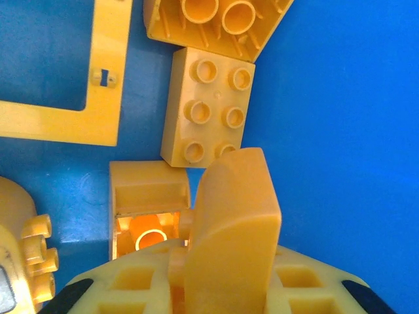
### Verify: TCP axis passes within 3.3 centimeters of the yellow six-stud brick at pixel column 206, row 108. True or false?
False

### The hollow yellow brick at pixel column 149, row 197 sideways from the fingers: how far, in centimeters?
Something like 2.8 centimeters left.

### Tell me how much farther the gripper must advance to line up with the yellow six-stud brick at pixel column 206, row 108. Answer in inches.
About 1.4 inches along the axis.

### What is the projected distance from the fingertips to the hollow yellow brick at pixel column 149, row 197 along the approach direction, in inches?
Something like 0.8 inches.

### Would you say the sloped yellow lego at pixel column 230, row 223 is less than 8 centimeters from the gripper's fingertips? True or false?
True

